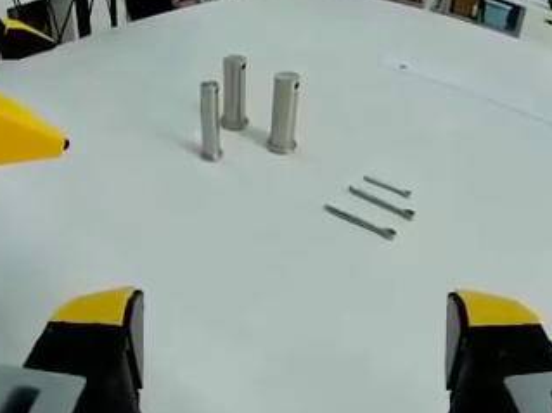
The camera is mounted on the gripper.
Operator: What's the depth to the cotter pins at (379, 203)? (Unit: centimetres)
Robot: Roughly 26.0 cm from the viewpoint.
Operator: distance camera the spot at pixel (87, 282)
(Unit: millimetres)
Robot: About 189 mm.
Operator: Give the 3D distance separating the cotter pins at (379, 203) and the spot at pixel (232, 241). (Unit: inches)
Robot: I'd say 4.3 in.
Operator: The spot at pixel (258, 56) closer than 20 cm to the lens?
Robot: no
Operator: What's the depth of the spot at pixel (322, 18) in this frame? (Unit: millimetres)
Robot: Around 669 mm.
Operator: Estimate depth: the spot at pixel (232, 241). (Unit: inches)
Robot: Roughly 8.9 in.
